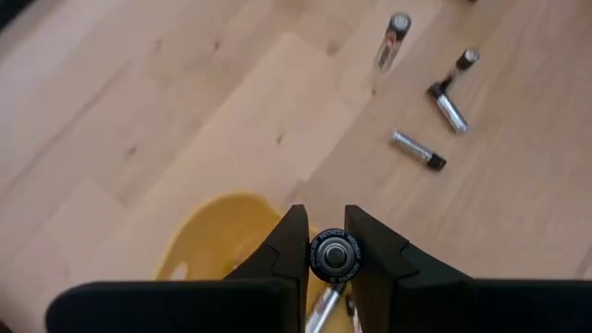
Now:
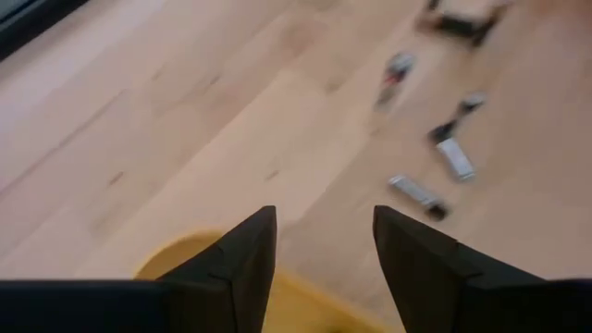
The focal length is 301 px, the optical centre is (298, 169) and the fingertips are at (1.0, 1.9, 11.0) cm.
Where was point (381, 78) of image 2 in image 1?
[383, 37]
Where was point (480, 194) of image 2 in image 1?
[474, 146]
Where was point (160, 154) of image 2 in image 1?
[172, 123]
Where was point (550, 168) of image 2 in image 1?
[538, 119]
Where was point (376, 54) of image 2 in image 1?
[373, 12]
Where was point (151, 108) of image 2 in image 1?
[157, 79]
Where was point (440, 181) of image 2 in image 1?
[435, 136]
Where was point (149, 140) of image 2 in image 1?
[159, 110]
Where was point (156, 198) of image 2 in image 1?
[175, 165]
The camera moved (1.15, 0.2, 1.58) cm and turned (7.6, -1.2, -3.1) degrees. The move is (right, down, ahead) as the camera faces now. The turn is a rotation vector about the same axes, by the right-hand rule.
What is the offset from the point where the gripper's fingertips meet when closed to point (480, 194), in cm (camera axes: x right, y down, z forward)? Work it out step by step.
Same point in image 1: (474, 146)
Lens distortion: small
Without the rotation = (474, 146) rotated by (-7.6, 1.2, 3.1) degrees = (483, 196)
Parallax in x = 483 - 480 = 3 px, too small to triangulate
Estimated depth ~ 21.3 cm
Right of the camera = (x - centre x) * depth / focal length = (480 - 298) * 21.3 / 301 = 12.9 cm
Down from the camera = (y - centre y) * depth / focal length = (194 - 169) * 21.3 / 301 = 1.8 cm
From the fingertips = (right, down, depth) - fingertips = (12.9, 1.8, 21.3) - (1.0, 1.9, 11.0) = (11.9, -0.1, 10.3) cm
Is that point where the fingertips would close? no
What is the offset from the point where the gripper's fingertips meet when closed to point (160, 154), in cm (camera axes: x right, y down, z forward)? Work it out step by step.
Same point in image 1: (172, 123)
Lens distortion: small
Without the rotation = (172, 123) rotated by (-7.6, 1.2, 3.1) degrees = (182, 157)
Parallax in x = 182 - 160 = 22 px
Pixels from centre = 182 - 298 = -116 px
Depth = (focal length * move right - pixels from centre * move ahead) / parallax = (301 * 1.15 - (-116) * 1.58) / 22 = (346.15 - (-183.28)) / 22 = 529.43 / 22 = 24.1 cm
Right of the camera = (x - centre x) * depth / focal length = (160 - 298) * 24.1 / 301 = -11.0 cm
Down from the camera = (y - centre y) * depth / focal length = (154 - 169) * 24.1 / 301 = -1.2 cm
From the fingertips = (right, down, depth) - fingertips = (-11.0, -1.2, 24.1) - (1.0, 1.9, 11.0) = (-12.0, -3.1, 13.1) cm
Is that point where the fingertips would close? no
